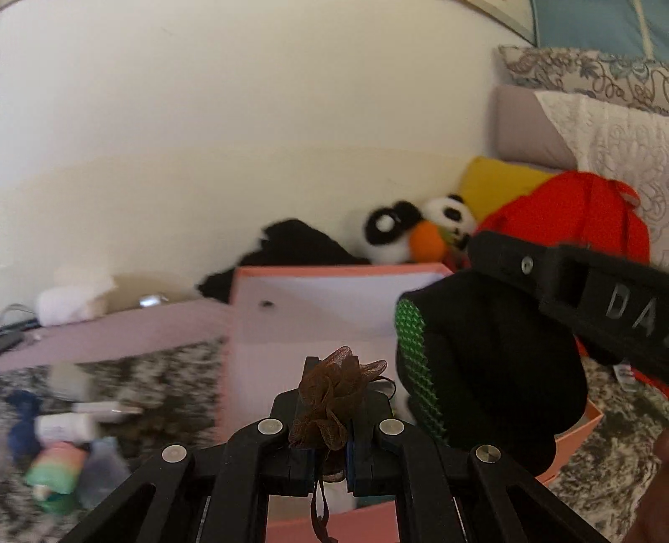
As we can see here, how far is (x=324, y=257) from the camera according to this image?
65.7 centimetres

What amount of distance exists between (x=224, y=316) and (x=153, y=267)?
0.738 feet

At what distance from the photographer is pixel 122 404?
284 mm

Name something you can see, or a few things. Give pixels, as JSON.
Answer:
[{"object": "brown mesh scrunchie", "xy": [330, 397]}]

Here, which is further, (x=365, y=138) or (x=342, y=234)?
(x=342, y=234)

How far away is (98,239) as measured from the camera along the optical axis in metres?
0.483

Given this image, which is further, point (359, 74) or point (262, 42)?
point (359, 74)

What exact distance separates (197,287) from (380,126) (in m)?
0.563

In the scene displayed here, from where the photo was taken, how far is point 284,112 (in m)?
0.547

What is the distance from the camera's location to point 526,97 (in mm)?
602

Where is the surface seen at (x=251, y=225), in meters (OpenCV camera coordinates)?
(-0.174, -0.121, 0.620)

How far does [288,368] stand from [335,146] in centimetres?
48.1

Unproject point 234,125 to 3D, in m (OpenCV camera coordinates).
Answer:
(-0.195, -0.311, 0.519)

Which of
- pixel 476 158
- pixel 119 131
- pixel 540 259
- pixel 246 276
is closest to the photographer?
pixel 540 259

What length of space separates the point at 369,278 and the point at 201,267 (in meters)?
0.395

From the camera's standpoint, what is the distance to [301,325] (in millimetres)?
400

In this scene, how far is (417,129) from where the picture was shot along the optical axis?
2.225ft

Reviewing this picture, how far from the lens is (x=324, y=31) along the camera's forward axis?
0.488m
